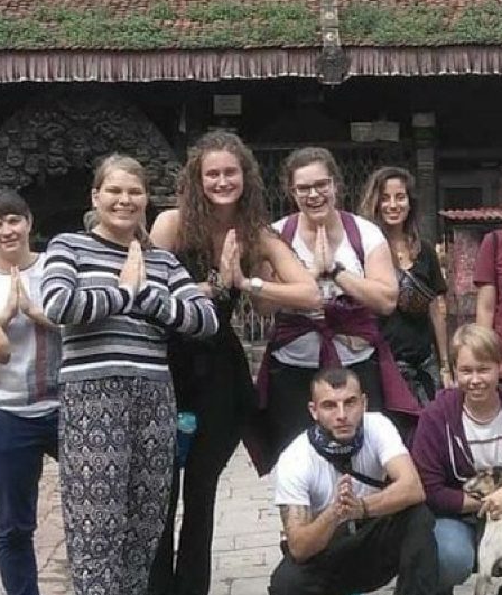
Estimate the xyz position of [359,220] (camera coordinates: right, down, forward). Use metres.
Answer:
(0.43, -0.31, 4.99)

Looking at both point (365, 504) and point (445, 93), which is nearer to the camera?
point (365, 504)

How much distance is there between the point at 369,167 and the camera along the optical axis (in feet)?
51.8

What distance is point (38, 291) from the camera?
4903 millimetres

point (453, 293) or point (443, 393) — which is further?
point (453, 293)

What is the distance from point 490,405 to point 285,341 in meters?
0.82

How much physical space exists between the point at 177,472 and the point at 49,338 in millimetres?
844

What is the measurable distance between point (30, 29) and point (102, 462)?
10129mm

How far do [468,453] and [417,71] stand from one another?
9388mm

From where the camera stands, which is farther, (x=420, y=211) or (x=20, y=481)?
(x=420, y=211)

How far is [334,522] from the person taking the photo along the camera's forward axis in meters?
4.33

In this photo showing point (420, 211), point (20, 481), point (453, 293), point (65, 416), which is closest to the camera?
point (65, 416)

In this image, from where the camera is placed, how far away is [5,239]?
5.35 metres

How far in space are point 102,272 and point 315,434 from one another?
96 cm

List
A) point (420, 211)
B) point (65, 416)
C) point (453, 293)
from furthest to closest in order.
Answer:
point (420, 211), point (453, 293), point (65, 416)

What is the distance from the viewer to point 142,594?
4.47 meters

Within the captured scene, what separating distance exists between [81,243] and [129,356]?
1.42 feet

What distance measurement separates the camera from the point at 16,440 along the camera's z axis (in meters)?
5.06

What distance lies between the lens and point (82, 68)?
44.1 feet

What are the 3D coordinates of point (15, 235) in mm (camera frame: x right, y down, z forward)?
(-1004, -262, 5370)

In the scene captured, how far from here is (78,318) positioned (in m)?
4.14

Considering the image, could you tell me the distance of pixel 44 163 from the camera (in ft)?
49.5

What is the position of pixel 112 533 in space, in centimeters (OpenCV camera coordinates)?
(-47, 80, 425)
